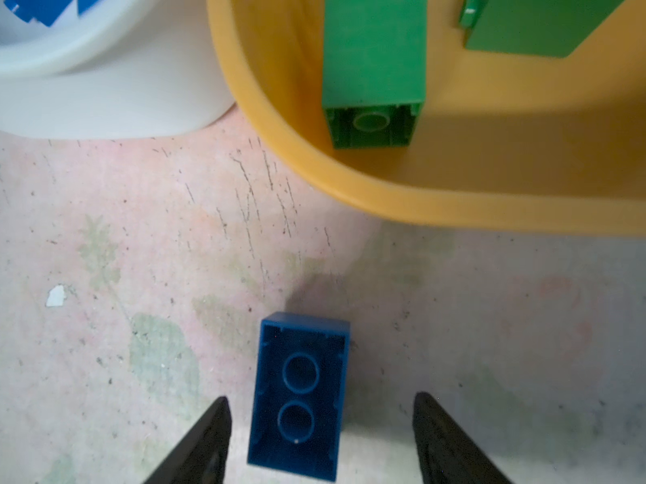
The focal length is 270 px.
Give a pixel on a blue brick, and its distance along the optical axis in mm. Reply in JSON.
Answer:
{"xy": [299, 398], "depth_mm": 97}

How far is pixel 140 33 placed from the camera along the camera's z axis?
6.8cm

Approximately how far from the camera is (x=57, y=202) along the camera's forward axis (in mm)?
137

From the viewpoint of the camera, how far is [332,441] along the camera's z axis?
9.5 cm

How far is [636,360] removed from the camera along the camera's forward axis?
4.02 inches

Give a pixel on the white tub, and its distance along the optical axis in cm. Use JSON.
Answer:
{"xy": [93, 96], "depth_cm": 8.1}

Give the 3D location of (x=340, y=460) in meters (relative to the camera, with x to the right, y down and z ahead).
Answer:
(0.007, 0.086, 0.112)

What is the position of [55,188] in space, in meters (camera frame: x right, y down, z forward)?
(-0.136, -0.025, 0.137)

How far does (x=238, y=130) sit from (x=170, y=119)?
0.030 meters

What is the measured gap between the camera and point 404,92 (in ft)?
0.275

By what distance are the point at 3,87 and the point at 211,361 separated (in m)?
0.109

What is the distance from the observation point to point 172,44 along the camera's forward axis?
7.6 centimetres

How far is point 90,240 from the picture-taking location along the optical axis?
133 mm

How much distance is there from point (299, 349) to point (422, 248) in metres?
0.063

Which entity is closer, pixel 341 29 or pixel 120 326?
pixel 341 29

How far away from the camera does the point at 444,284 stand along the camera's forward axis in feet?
0.367

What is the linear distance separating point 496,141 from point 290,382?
118mm
